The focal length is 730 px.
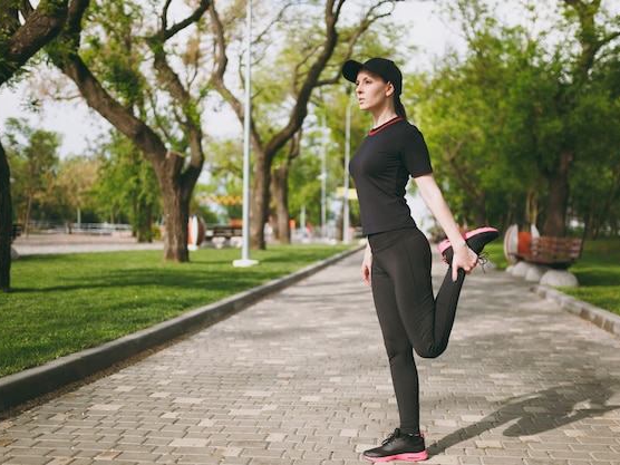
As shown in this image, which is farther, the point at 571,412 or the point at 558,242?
the point at 558,242

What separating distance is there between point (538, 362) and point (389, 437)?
3.36m

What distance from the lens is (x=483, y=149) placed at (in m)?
31.0

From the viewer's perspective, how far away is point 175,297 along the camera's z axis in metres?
10.6

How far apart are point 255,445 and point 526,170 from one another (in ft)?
62.3

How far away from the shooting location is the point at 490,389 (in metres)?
5.51

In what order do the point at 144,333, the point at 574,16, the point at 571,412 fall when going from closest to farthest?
the point at 571,412
the point at 144,333
the point at 574,16

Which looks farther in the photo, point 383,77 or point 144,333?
point 144,333

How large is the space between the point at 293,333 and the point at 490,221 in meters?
56.4

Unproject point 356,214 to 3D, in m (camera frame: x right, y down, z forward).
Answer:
(5.01, -1.93, 78.89)

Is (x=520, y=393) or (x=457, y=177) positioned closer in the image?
(x=520, y=393)

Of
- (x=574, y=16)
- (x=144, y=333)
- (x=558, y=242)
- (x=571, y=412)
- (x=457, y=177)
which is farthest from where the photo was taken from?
(x=457, y=177)

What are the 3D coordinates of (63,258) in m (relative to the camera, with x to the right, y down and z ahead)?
(-7.12, 0.74, 21.08)

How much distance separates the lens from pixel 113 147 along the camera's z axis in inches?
1481

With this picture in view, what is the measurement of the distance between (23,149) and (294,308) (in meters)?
48.1

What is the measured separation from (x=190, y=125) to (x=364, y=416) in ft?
53.5

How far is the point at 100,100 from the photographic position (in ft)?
53.4

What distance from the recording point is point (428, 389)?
18.1 ft

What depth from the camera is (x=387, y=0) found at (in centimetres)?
2318

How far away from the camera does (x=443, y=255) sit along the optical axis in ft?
12.2

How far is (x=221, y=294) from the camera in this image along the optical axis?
36.9 feet

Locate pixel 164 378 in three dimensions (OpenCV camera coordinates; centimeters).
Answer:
(-118, 118, 593)

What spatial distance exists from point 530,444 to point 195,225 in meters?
26.7
